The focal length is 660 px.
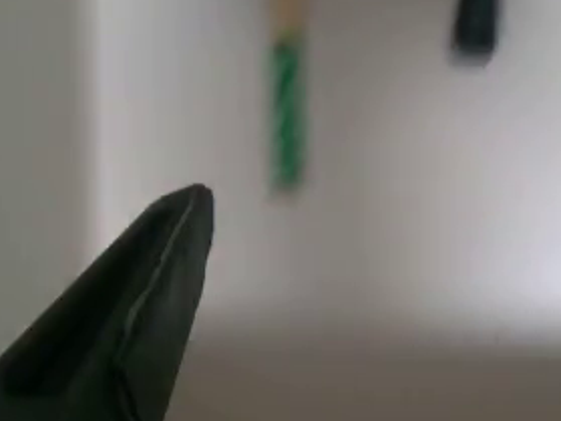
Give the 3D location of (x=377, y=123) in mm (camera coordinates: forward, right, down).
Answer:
(327, 49, -43)

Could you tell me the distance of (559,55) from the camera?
305 millimetres

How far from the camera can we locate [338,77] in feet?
1.083

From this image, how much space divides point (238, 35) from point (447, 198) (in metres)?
0.132

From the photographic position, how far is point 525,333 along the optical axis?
31.8 cm

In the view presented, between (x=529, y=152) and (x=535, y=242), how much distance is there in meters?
0.045

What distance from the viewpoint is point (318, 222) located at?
33.8 centimetres

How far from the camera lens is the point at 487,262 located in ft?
1.045

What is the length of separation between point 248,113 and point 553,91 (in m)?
0.153

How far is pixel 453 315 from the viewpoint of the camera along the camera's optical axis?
32.6cm

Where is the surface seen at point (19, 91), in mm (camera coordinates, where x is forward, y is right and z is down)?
(303, -106, -50)

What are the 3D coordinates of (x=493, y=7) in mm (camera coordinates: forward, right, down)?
(305, 102, -98)

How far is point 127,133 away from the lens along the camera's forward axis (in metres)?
0.355

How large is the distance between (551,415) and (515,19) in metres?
0.205

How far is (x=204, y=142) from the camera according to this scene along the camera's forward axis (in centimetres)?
34.8

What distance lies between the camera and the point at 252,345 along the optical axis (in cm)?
35.4

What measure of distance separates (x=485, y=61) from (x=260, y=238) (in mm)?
144

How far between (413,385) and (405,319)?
3.7 cm
